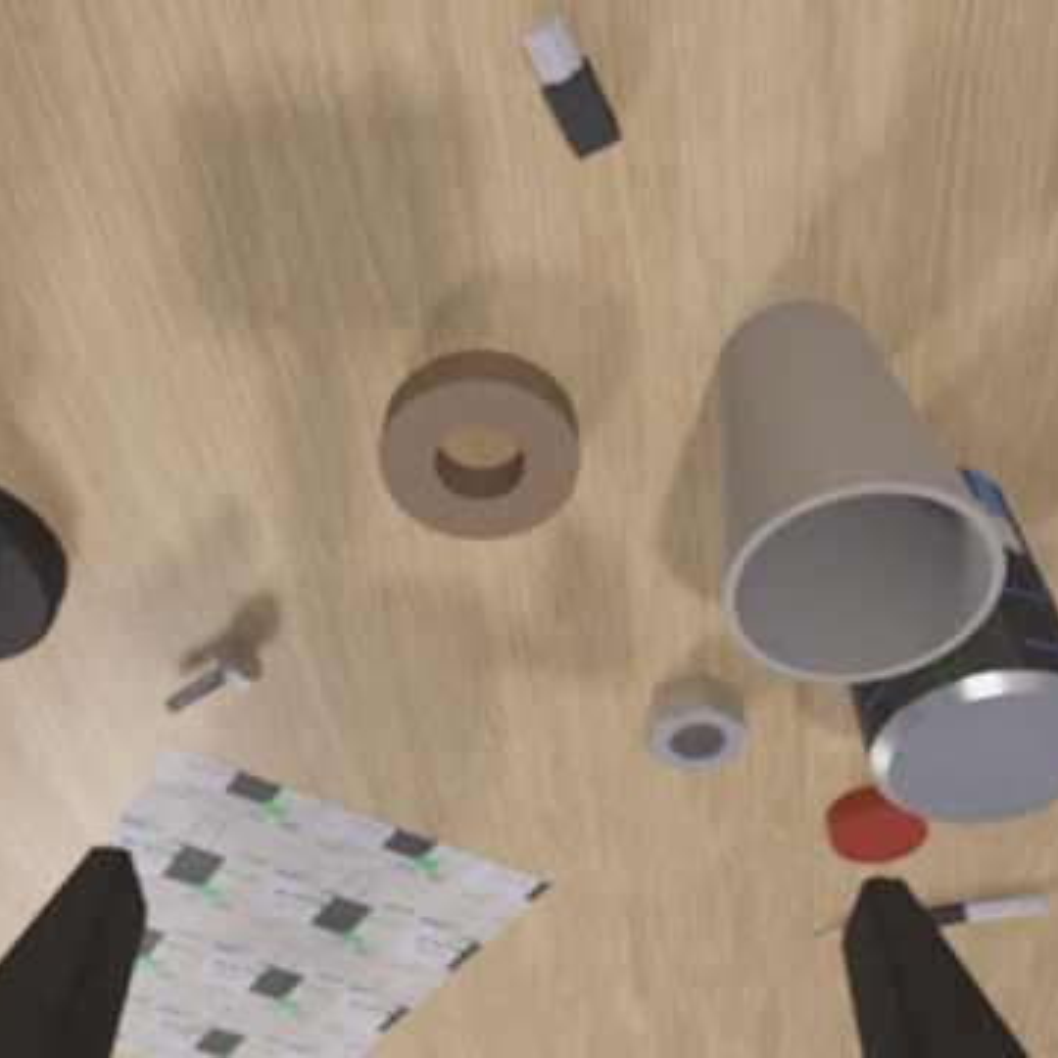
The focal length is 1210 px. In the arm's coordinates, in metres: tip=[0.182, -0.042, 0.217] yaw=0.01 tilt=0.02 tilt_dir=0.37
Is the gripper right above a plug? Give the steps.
Plug: at (571, 89)
Where the gripper would land: (509, 44)
Gap right in the picture ≈ 0.018 m
Gap up in the picture ≈ -0.008 m
Picture right, in the arm's axes = (cos(yaw), sin(yaw)) = (cos(0.01), sin(0.01)) = (1.000, 0.010)
Picture up, in the arm's axes = (-sin(yaw), cos(yaw)) = (-0.010, 1.000)
Move = gap right × picture right + gap up × picture up = 0.018 × (1.000, 0.010) + (-0.008) × (-0.010, 1.000) = (0.018, -0.008) m
New position = tip + move = (0.182, -0.042) + (0.018, -0.008) = (0.200, -0.050) m
Length of the move = √(0.018² + (-0.008)²) = 0.01970 m
Lined up (within 0.02 m)? 0.01970 < 0.02, so yes
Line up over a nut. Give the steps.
Nut: at (695, 706)
Where the gripper would land: (509, 44)
Gap right in the picture ≈ 0.085 m
Gap up in the picture ≈ -0.263 m
Picture right, in the arm's axes = (cos(yaw), sin(yaw)) = (cos(0.01), sin(0.01)) = (1.000, 0.010)
Picture up, in the arm's axes = (-sin(yaw), cos(yaw)) = (-0.010, 1.000)
Move = gap right × picture right + gap up × picture up = 0.085 × (1.000, 0.010) + (-0.263) × (-0.010, 1.000) = (0.088, -0.262) m
New position = tip + move = (0.182, -0.042) + (0.088, -0.262) = (0.270, -0.304) m
Length of the move = √(0.088² + (-0.262)²) = 0.276 m
Lined up before moving (within 0.02 m)? 0.276 ≥ 0.02, so no
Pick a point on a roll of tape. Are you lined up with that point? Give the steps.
Roll of tape: at (480, 401)
Where the gripper would land: (509, 44)
Gap right in the picture ≈ -0.006 m
Gap up in the picture ≈ -0.111 m
Picture right, in the arm's axes = (cos(yaw), sin(yaw)) = (cos(0.01), sin(0.01)) = (1.000, 0.010)
Picture up, in the arm's axes = (-sin(yaw), cos(yaw)) = (-0.010, 1.000)
Move = gap right × picture right + gap up × picture up = -0.006 × (1.000, 0.010) + (-0.111) × (-0.010, 1.000) = (-0.005, -0.111) m
New position = tip + move = (0.182, -0.042) + (-0.005, -0.111) = (0.177, -0.153) m
Length of the move = √((-0.005)² + (-0.111)²) = 0.111 m
Lined up (within 0.02 m)? 0.111 ≥ 0.02, so no
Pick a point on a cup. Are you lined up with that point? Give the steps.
Cup: at (847, 553)
Where the gripper would land: (509, 44)
Gap right in the picture ≈ 0.113 m
Gap up in the picture ≈ -0.134 m
Picture right, in the arm's axes = (cos(yaw), sin(yaw)) = (cos(0.01), sin(0.01)) = (1.000, 0.010)
Picture up, in the arm's axes = (-sin(yaw), cos(yaw)) = (-0.010, 1.000)
Move = gap right × picture right + gap up × picture up = 0.113 × (1.000, 0.010) + (-0.134) × (-0.010, 1.000) = (0.114, -0.133) m
New position = tip + move = (0.182, -0.042) + (0.114, -0.133) = (0.296, -0.175) m
Length of the move = √(0.114² + (-0.133)²) = 0.175 m
Lined up (within 0.02 m)? 0.175 ≥ 0.02, so no
